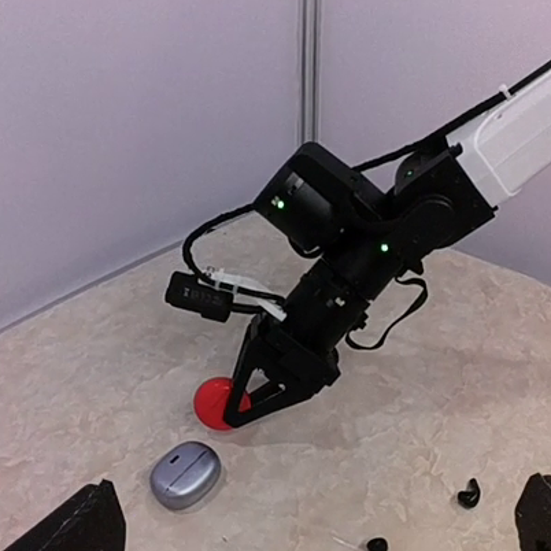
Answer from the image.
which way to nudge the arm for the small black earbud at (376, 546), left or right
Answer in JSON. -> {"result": "right"}
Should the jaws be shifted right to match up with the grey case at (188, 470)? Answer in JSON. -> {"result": false}
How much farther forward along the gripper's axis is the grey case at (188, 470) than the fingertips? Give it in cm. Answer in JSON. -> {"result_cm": 18.8}
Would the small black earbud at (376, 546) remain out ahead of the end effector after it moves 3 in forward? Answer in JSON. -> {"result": true}
